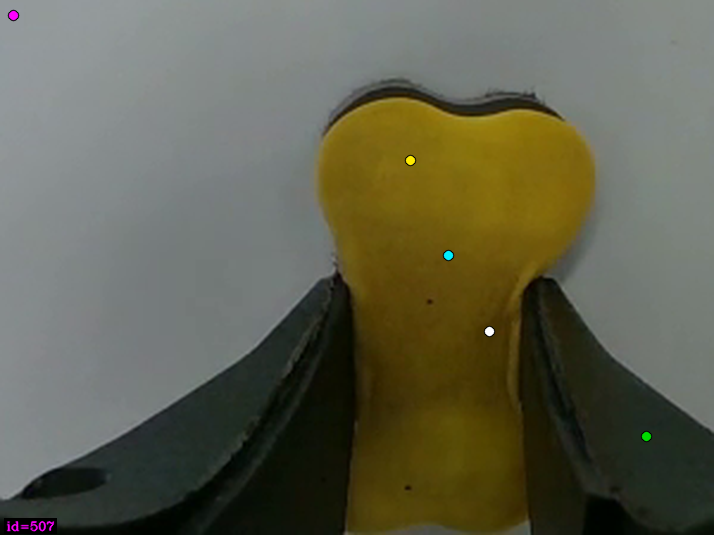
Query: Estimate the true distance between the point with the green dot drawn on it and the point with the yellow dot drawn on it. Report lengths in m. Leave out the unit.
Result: 0.059
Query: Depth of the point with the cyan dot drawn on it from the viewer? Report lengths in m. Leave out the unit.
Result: 0.135
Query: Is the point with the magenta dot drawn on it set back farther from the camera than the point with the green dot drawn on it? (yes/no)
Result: Yes
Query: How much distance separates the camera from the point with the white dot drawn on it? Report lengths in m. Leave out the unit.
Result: 0.139
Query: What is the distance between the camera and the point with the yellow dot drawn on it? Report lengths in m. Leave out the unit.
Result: 0.131
